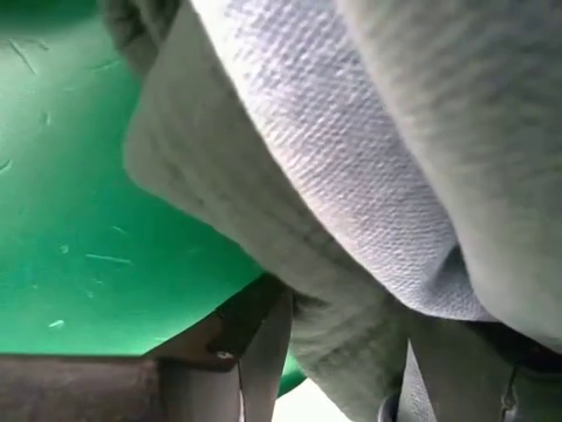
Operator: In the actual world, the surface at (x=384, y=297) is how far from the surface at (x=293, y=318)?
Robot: 25 mm
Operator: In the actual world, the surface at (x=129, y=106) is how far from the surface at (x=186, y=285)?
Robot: 44 mm
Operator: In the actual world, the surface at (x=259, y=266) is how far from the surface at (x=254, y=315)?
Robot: 31 mm
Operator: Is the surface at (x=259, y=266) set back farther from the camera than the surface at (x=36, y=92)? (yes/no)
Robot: yes
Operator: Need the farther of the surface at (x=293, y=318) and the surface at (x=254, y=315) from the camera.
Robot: the surface at (x=293, y=318)
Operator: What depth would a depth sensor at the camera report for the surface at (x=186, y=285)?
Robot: 97 mm
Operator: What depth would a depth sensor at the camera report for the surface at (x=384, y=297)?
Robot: 93 mm
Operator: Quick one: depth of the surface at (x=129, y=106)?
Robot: 81 mm
